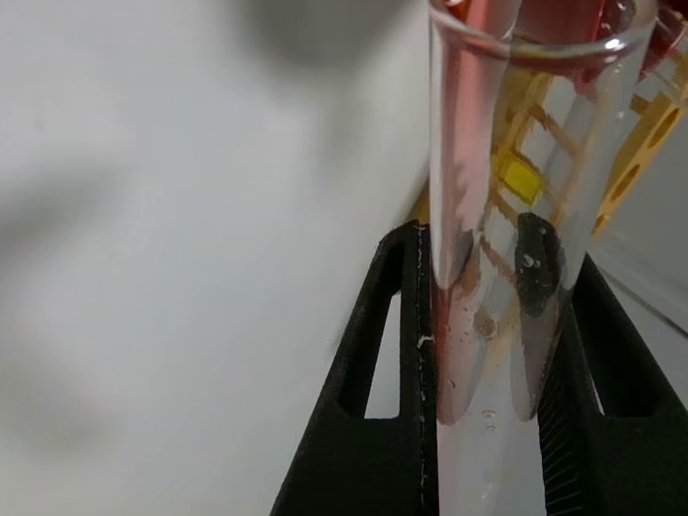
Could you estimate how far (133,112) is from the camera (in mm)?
171

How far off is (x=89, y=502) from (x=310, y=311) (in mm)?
136

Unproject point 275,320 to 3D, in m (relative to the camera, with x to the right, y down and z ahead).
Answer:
(-0.033, 0.032, 0.305)

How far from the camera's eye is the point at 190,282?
0.779ft

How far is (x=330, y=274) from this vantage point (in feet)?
1.04

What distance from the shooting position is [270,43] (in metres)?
0.19

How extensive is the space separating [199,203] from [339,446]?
0.14 metres

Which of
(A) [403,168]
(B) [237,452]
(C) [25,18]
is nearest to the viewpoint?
(C) [25,18]

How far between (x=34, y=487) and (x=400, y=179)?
0.21 metres

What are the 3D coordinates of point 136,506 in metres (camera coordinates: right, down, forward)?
(-0.110, 0.133, 0.331)

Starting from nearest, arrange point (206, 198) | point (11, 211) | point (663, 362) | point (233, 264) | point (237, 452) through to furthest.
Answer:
point (11, 211) < point (206, 198) < point (233, 264) < point (237, 452) < point (663, 362)

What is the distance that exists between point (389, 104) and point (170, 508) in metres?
0.28

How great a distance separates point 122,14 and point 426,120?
16.4cm

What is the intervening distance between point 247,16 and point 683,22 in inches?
5.11

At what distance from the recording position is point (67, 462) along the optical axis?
256 millimetres

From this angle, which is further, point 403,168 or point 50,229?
point 403,168

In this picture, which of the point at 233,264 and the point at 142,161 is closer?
the point at 142,161

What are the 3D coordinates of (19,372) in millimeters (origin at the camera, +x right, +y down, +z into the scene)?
(-103, 37, 204)

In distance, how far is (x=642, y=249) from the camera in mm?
454

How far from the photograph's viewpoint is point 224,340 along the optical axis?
284mm

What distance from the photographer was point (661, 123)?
253 mm

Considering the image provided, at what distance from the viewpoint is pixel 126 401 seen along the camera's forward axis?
0.26m

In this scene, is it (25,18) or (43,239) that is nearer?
(25,18)
